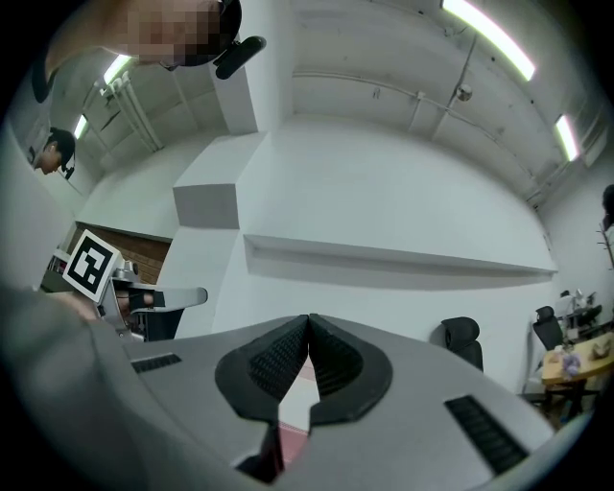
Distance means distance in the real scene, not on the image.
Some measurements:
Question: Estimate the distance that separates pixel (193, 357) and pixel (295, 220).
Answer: A string stretched from pixel (193, 357) to pixel (295, 220) would measure 651 mm.

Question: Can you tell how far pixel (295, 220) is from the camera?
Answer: From the viewpoint of this photo, pixel (295, 220) is 674 mm away.

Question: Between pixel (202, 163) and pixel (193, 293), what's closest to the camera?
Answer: Of pixel (202, 163) and pixel (193, 293), the camera is closer to pixel (193, 293).

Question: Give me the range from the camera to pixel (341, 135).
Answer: In this image, the depth of pixel (341, 135) is roughly 1088 mm.

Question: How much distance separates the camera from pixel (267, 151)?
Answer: Pixel (267, 151) is at a depth of 783 mm.

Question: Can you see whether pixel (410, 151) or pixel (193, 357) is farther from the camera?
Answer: Of pixel (410, 151) and pixel (193, 357), the one with the larger depth is pixel (410, 151).

